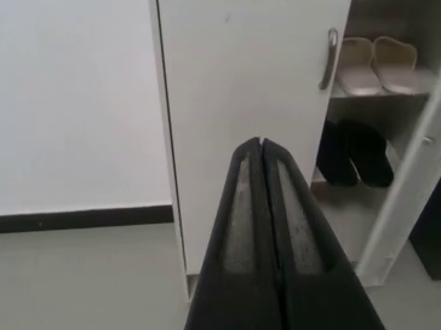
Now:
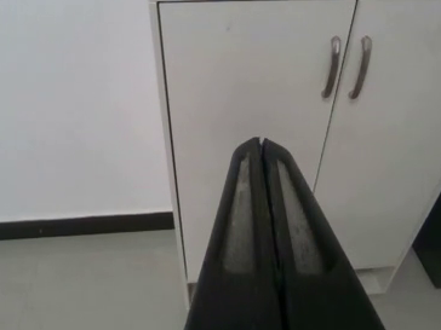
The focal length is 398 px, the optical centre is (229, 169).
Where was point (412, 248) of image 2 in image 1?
[409, 240]
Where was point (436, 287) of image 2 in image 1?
[433, 279]
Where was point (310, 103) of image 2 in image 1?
[307, 95]
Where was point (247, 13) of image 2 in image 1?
[245, 6]
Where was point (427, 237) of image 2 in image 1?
[423, 230]
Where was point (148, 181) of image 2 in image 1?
[147, 175]
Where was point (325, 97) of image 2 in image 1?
[322, 89]
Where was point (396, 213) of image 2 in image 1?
[393, 205]
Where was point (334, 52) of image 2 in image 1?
[331, 44]
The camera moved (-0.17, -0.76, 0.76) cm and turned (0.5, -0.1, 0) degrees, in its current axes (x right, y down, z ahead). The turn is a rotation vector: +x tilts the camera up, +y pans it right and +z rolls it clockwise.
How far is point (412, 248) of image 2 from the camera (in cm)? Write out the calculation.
Match in image 1: (409, 240)
Lens distortion: small
Without the rotation = (409, 240) rotated by (-0.5, 0.1, 0) degrees = (410, 244)
Disparity in y = 244 − 248 = -4 px, too small to triangulate
Estimated depth ≈ 114.7 cm
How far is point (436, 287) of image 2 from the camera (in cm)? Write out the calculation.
Match in image 1: (433, 279)
Lens distortion: small
Without the rotation = (433, 279) rotated by (-0.5, 0.1, 0) degrees = (434, 283)
Disparity in y = 283 − 287 = -4 px, too small to triangulate
Estimated depth ≈ 105.5 cm
